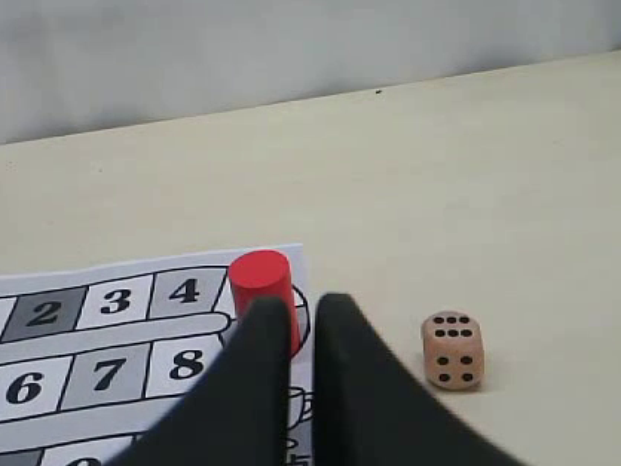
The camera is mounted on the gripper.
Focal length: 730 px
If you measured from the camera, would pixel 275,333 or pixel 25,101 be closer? pixel 275,333
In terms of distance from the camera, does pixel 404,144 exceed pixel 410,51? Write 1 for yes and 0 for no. 0
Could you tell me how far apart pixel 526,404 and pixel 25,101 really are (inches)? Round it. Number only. 21
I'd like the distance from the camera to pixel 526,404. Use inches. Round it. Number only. 15
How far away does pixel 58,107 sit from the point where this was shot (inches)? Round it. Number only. 28
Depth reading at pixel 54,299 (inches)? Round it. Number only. 19
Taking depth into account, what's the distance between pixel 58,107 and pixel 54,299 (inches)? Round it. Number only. 11
